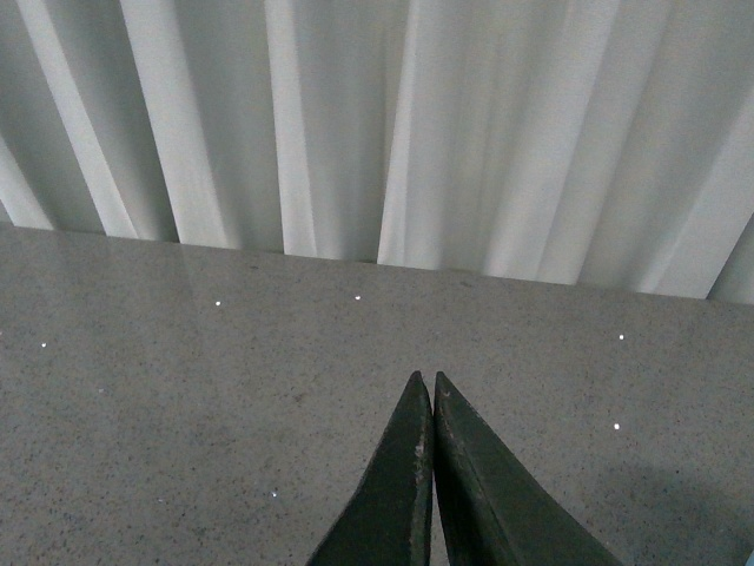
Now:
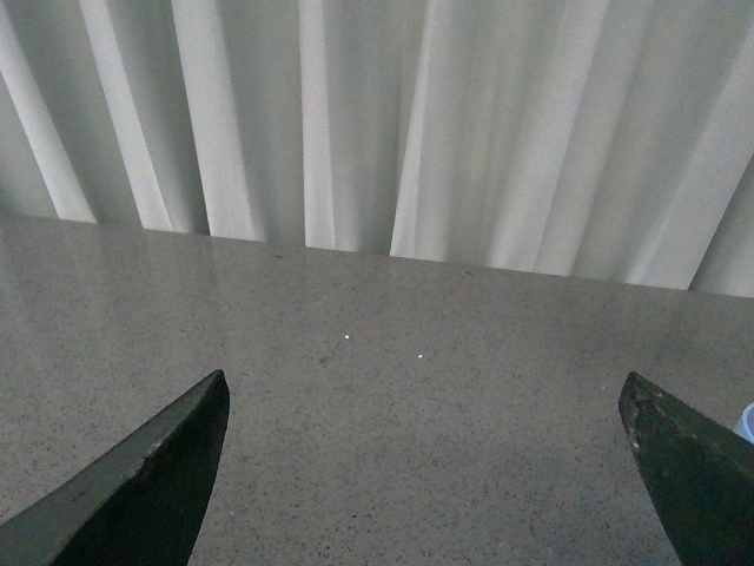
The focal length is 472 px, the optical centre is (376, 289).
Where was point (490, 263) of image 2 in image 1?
[488, 271]
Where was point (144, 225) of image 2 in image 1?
[107, 232]
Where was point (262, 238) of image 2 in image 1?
[236, 246]
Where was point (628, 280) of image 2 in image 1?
[640, 288]
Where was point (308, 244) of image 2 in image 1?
[287, 252]
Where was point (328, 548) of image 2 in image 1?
out of view
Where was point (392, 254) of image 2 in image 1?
[380, 262]
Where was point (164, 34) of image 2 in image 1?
[111, 18]
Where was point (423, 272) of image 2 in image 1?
[414, 283]
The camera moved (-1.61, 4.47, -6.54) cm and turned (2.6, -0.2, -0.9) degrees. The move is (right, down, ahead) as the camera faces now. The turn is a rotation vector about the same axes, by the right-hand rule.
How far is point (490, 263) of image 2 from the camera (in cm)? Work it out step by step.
Match in image 1: (488, 271)
Lens distortion: small
Without the rotation = (488, 271) rotated by (-2.6, 0.2, 0.9) degrees = (490, 294)
Shift in y = 294 - 263 = 31 px
Pixels from centre = 294 - 289 = 5 px
Depth = (focal length * move down - pixels from centre * move ahead) / shift = (472 * 4.47 - 5 * (-6.54)) / 31 = (2109.84 - (-32.7)) / 31 = 2142.54 / 31 = 69.1 cm
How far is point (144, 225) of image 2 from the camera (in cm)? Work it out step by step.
Match in image 1: (107, 232)
Lens distortion: small
Without the rotation = (107, 232) rotated by (-2.6, 0.2, 0.9) degrees = (111, 250)
Shift in x = 111 - 144 = -33 px
Pixels from centre = 111 - 376 = -265 px
Depth = (focal length * move right - pixels from centre * move ahead) / shift = (472 * (-1.61) - (-265) * (-6.54)) / (-33) = (-759.92 - 1733.1) / (-33) = -2493.02 / (-33) = 75.5 cm
